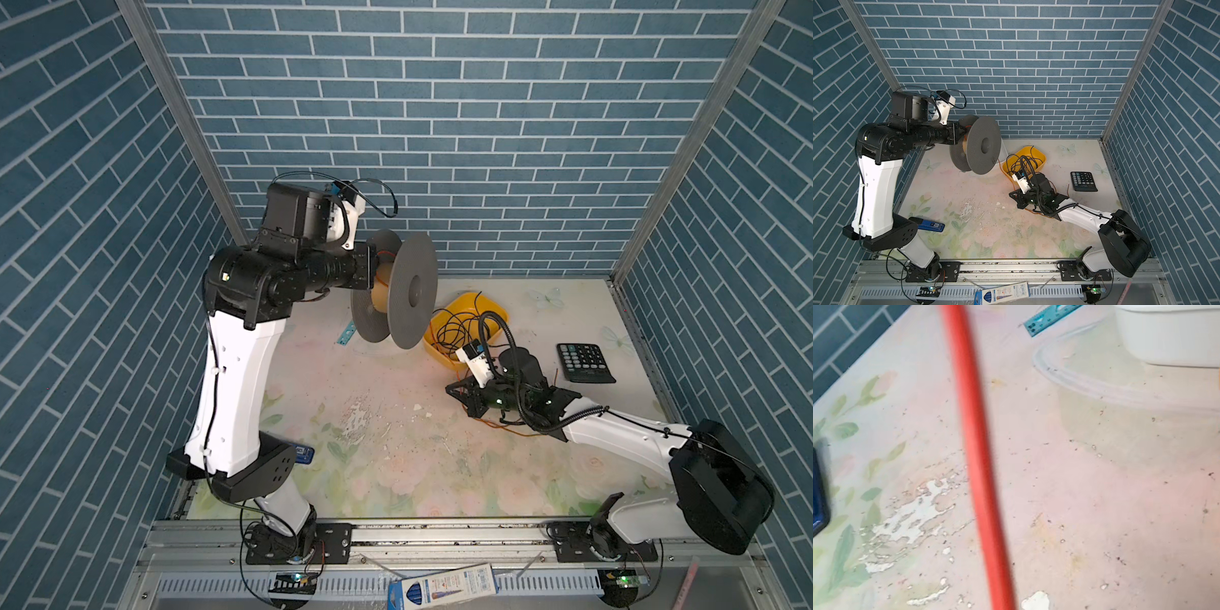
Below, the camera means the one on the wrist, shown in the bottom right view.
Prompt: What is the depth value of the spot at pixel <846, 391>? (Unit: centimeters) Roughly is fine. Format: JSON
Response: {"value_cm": 52}

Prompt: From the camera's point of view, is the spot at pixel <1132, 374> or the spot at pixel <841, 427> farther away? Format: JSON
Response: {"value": "spot at pixel <841, 427>"}

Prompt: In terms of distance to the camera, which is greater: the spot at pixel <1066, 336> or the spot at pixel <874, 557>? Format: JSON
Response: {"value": "spot at pixel <1066, 336>"}

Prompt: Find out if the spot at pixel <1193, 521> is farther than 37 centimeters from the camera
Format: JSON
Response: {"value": false}

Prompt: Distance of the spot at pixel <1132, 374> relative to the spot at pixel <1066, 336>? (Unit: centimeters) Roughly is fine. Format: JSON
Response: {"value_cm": 10}

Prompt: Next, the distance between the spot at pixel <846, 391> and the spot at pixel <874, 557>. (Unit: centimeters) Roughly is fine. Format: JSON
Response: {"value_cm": 30}

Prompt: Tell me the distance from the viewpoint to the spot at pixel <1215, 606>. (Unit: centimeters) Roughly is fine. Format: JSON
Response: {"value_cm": 20}

